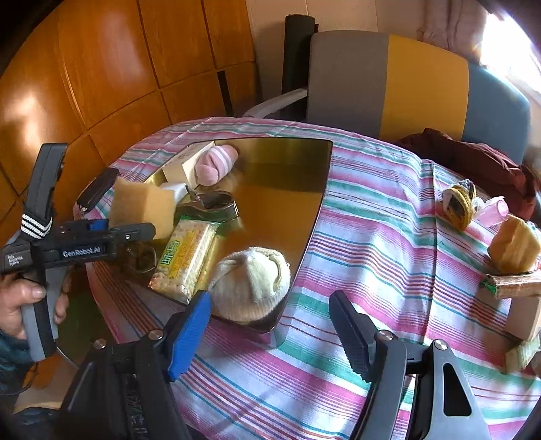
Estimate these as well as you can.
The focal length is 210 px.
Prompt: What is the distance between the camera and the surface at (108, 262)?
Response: Depth: 25.3 centimeters.

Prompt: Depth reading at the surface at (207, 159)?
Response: I'd say 31.3 centimeters.

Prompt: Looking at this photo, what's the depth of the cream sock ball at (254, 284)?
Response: 12.0 centimeters or so.

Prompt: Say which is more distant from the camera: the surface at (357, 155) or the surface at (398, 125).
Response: I'd go with the surface at (398, 125).

